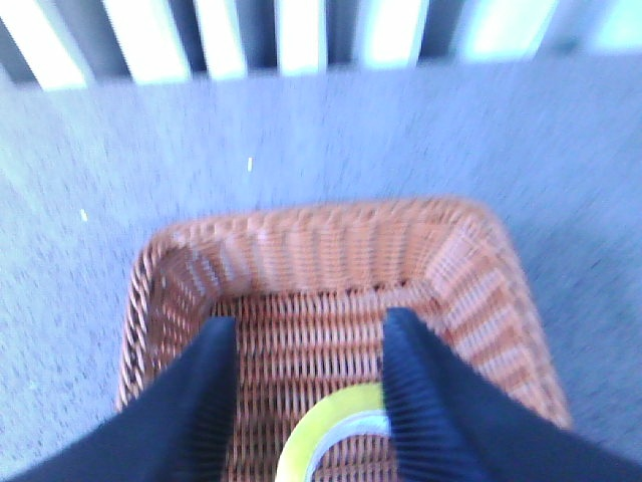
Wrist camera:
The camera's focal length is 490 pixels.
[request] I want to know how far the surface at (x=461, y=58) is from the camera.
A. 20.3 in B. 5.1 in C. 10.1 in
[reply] A. 20.3 in
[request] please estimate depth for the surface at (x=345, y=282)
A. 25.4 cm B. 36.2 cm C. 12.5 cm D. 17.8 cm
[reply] B. 36.2 cm
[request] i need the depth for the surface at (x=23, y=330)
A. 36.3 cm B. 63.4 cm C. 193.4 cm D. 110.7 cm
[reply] A. 36.3 cm
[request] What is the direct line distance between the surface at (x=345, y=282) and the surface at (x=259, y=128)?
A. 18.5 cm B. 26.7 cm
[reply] A. 18.5 cm
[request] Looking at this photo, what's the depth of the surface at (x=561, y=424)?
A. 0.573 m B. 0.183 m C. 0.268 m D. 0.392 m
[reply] C. 0.268 m
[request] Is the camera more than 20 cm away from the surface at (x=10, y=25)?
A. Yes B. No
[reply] A. Yes
